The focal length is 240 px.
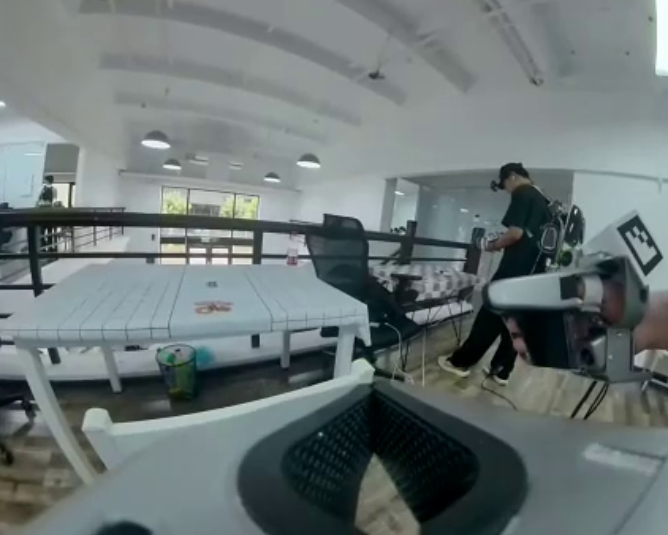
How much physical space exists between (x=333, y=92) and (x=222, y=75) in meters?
2.134

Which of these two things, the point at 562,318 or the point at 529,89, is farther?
the point at 529,89

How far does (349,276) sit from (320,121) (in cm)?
500.7

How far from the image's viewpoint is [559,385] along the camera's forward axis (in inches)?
55.23

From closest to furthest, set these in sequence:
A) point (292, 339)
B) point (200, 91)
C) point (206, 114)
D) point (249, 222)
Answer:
point (249, 222) < point (292, 339) < point (200, 91) < point (206, 114)

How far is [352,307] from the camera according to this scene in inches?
35.71

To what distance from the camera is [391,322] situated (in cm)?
137.3

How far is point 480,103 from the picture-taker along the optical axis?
289.0cm

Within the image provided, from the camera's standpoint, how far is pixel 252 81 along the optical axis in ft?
12.750

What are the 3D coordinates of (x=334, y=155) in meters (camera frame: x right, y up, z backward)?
(-0.020, 3.016, -6.143)

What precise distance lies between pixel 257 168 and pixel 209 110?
2.032 metres

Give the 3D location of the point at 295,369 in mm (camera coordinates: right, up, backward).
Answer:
(-288, -733, -1645)

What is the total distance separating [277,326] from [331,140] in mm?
6508

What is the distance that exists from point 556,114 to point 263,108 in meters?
5.429

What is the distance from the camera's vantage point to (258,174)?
643.9 cm

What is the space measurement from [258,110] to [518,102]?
5061mm

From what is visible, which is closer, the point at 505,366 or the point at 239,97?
the point at 505,366

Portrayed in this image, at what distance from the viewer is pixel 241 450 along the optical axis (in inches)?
10.08

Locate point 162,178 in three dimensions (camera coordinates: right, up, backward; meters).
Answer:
(-4.499, 2.304, -5.440)

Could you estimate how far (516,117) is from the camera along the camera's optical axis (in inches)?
96.12

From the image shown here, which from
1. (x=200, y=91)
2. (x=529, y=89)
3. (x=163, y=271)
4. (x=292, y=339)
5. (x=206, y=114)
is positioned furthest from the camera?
(x=206, y=114)

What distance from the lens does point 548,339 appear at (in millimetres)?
163
